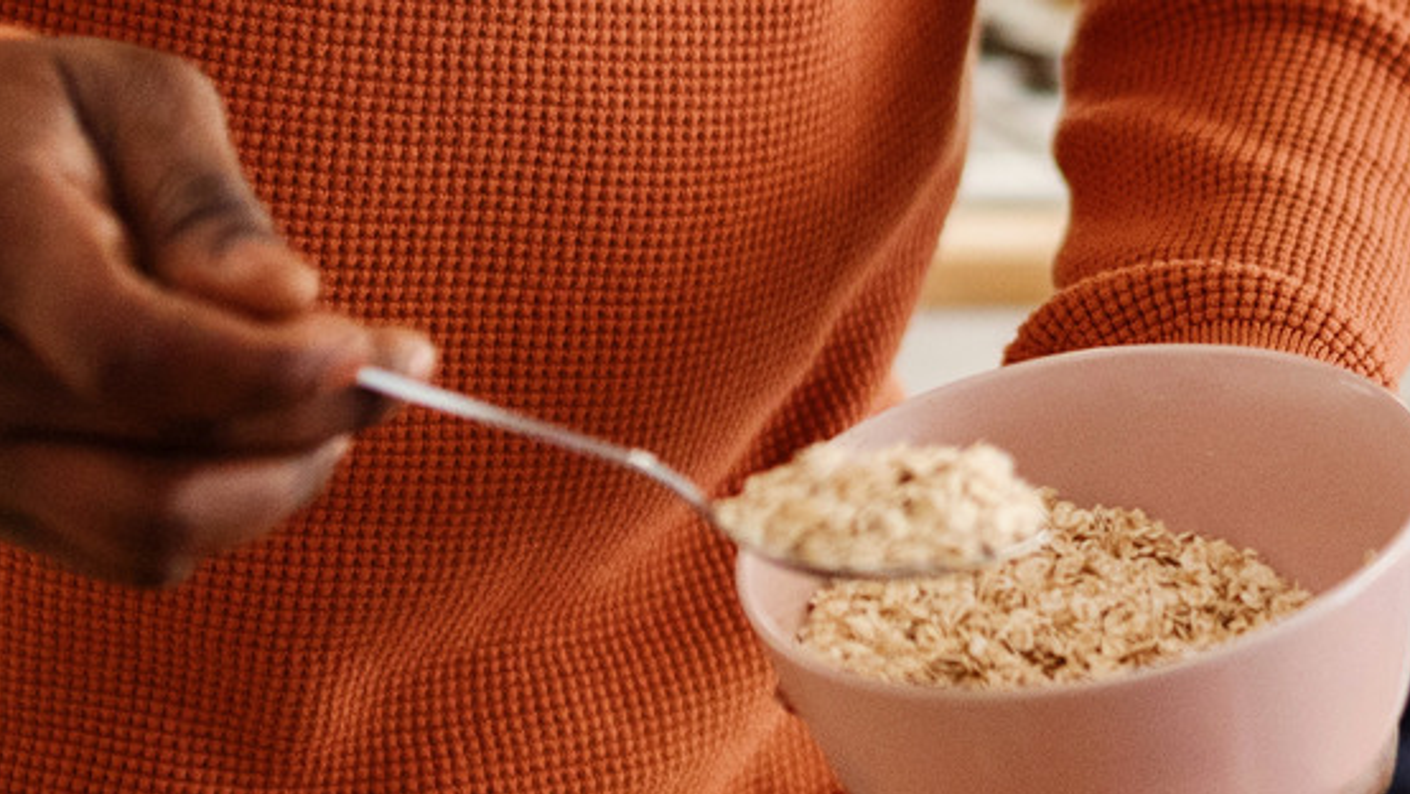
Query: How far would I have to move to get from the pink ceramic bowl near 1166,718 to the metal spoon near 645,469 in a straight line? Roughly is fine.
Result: 12 cm
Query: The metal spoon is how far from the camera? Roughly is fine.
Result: 67 cm
